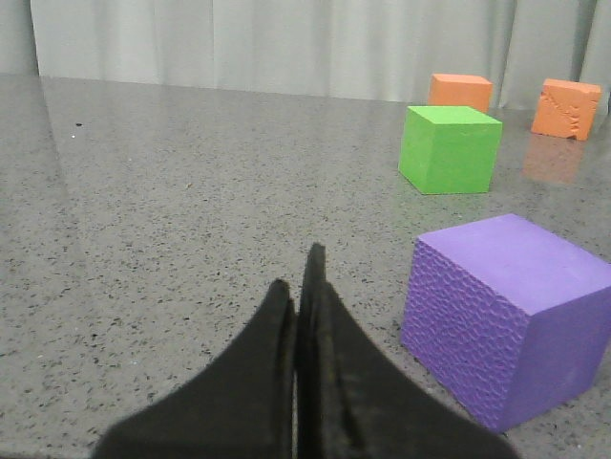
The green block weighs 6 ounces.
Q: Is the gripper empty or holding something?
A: Empty
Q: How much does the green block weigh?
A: 6 ounces
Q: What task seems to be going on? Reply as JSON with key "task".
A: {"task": "picking up or arranging colored blocks"}
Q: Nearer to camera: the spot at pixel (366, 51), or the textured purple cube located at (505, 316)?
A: the textured purple cube located at (505, 316)
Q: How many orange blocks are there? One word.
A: Two
